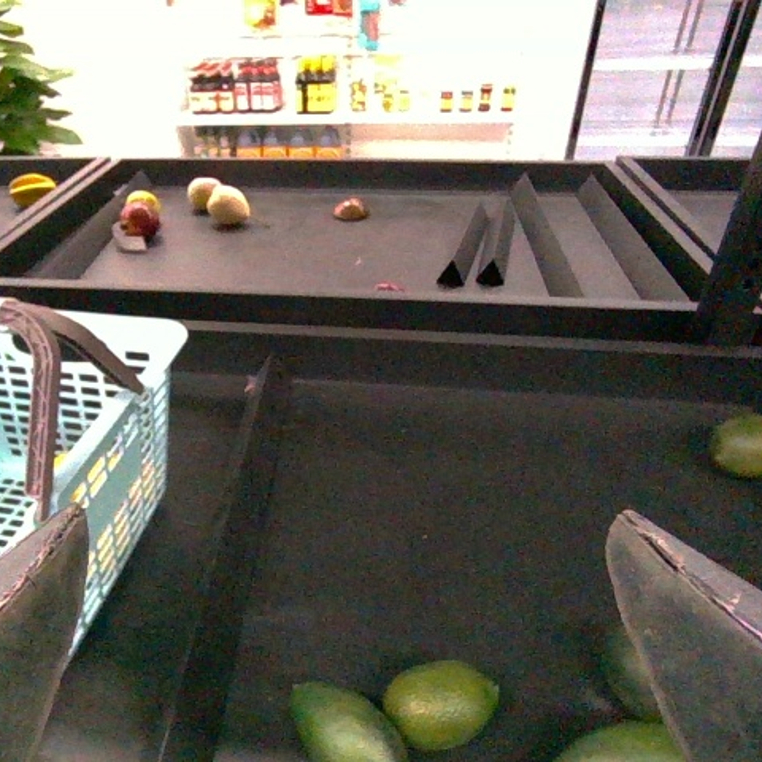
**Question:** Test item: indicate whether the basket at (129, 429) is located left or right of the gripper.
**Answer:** left

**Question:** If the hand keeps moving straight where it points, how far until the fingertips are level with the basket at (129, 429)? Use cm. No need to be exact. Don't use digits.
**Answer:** thirty-five centimetres

